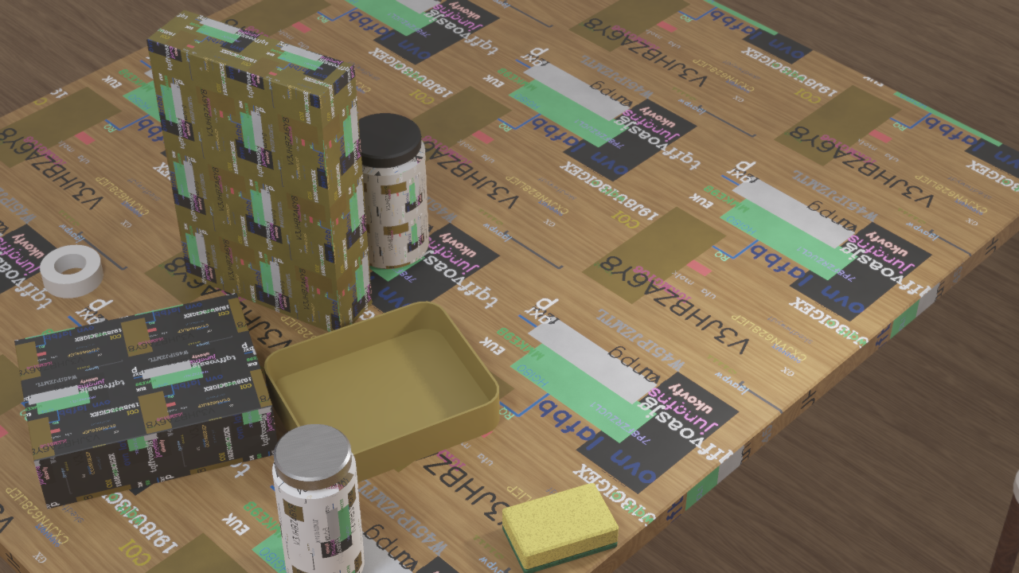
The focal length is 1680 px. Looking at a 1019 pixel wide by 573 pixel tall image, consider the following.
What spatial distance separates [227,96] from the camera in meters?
1.498

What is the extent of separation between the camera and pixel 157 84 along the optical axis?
1.536 meters

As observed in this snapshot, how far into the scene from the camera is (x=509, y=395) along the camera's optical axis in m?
1.572

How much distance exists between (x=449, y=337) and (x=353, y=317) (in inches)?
3.95

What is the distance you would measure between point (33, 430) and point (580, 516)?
0.478 metres

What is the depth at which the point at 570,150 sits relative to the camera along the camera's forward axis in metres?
1.852

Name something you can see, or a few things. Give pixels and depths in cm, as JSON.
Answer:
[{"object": "tray", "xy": [388, 387], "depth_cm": 157.5}]

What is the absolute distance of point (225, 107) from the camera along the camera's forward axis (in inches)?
59.39

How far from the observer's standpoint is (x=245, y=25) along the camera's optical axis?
2037 millimetres

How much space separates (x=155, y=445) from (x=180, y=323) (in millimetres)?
139

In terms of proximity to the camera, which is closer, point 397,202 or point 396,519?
point 396,519

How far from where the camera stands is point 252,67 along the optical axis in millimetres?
1472

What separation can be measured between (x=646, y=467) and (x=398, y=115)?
0.432 m

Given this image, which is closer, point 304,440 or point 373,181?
point 304,440

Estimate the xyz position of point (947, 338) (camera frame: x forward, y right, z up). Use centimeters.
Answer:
(299.7, 78.3, -9.3)

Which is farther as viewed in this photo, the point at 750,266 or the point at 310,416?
the point at 750,266

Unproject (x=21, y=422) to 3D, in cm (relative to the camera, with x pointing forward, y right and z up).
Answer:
(154.5, -44.9, -12.6)

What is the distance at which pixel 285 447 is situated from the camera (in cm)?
132.6
